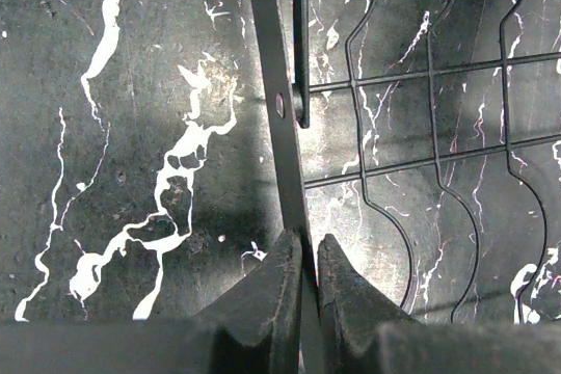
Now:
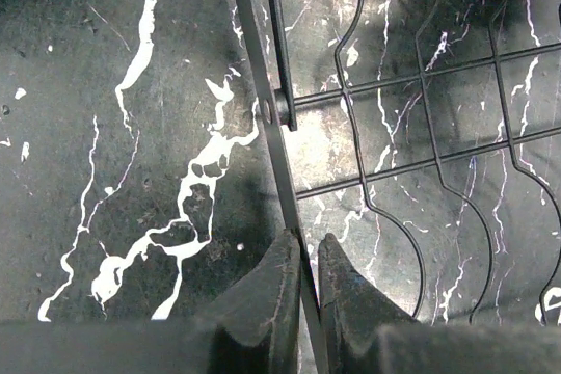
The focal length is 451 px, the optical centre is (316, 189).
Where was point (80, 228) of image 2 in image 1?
[53, 226]
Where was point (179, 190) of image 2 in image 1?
[155, 183]
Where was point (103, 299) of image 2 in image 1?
[82, 297]
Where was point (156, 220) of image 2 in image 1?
[133, 215]
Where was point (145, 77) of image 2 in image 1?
[113, 64]
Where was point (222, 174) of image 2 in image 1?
[200, 165]
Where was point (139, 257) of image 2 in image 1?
[118, 253]
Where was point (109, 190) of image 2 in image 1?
[81, 186]
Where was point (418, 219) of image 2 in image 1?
[399, 204]
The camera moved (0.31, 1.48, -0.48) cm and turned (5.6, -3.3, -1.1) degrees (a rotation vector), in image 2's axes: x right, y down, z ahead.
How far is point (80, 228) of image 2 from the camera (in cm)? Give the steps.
Same point in image 1: (53, 226)
Lens distortion: small
With the camera's turn undone = (53, 226) rotated by (-5.6, 3.3, 1.1) degrees = (83, 264)
Disparity in y = 264 − 228 = 36 px
Pixels from centre = 264 − 189 = 75 px
Depth = (focal length × move down − pixels from centre × move ahead) ÷ disparity = (451 × 1.48 − 75 × (-0.48)) ÷ 36 = (667.48 − (-36)) ÷ 36 = 703.48 ÷ 36 = 19.5 cm
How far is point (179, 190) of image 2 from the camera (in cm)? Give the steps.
Same point in image 1: (155, 183)
Lens distortion: small
With the camera's turn undone = (155, 183) rotated by (-5.6, 3.3, 1.1) degrees = (183, 224)
Disparity in y = 224 − 190 = 34 px
Pixels from centre = 224 − 189 = 35 px
Depth = (focal length × move down − pixels from centre × move ahead) ÷ disparity = (451 × 1.48 − 35 × (-0.48)) ÷ 34 = (667.48 − (-16.8)) ÷ 34 = 684.28 ÷ 34 = 20.1 cm
